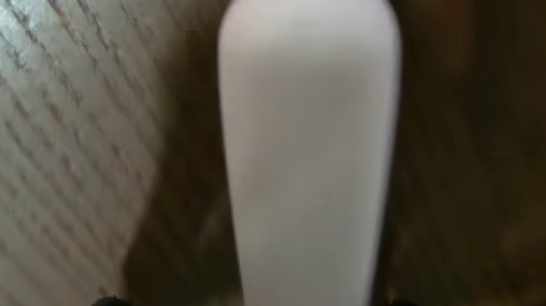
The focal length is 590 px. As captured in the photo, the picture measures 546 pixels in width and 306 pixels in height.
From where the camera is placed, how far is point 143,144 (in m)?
0.083

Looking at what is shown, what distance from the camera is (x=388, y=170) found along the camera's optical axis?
86 mm

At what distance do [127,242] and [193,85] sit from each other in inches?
1.16

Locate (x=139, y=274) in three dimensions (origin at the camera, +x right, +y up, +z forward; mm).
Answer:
(-22, -20, 96)

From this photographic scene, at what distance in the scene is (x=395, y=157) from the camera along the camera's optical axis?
87 mm

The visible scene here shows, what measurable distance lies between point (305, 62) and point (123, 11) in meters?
0.024

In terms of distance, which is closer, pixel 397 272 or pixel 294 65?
pixel 294 65

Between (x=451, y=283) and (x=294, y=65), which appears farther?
(x=451, y=283)

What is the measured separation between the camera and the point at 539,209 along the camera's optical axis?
0.094 metres

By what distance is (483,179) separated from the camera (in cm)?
9.0

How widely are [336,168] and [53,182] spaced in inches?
1.64

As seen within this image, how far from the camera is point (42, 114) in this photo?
0.080 m

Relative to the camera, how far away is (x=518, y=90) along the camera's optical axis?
8.3 cm

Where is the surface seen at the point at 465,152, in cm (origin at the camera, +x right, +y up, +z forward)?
(2.8, 0.0, 8.7)

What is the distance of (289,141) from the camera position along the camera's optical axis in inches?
3.11

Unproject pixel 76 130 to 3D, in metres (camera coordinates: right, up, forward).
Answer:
(-0.028, 0.003, 0.082)

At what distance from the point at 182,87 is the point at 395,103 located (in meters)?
0.029

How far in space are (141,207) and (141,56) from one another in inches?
0.98

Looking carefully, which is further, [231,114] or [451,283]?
[451,283]

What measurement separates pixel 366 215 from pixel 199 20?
3.6cm

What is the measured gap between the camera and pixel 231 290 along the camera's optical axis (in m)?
0.099
